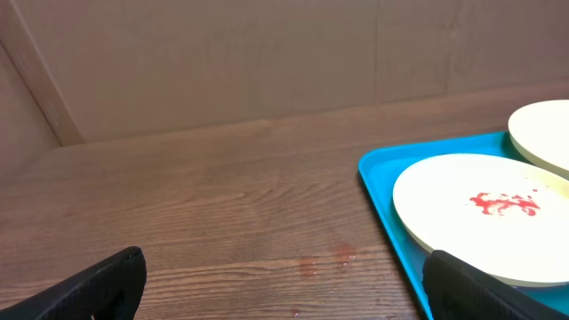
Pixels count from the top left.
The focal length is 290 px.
1. Imagine someone sliding the reddish wet stain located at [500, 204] over to the tray located at [386, 161]. Right or left, in the image?
[A] left [B] right
A
2. To move the top pale plate located at [481, 204] onto the spot where the tray located at [386, 161] is, which way and how far in camera left/right, up/down and forward/back?
[A] 3 inches left, then 2 inches up, then 4 inches forward [B] 3 inches left, then 2 inches down, then 4 inches forward [C] 3 inches right, then 2 inches up, then 4 inches forward [D] 3 inches right, then 2 inches down, then 4 inches forward
A
3. Moving the gripper 20 inches ahead, are its fingertips carried past the reddish wet stain?
[A] Yes [B] No
A
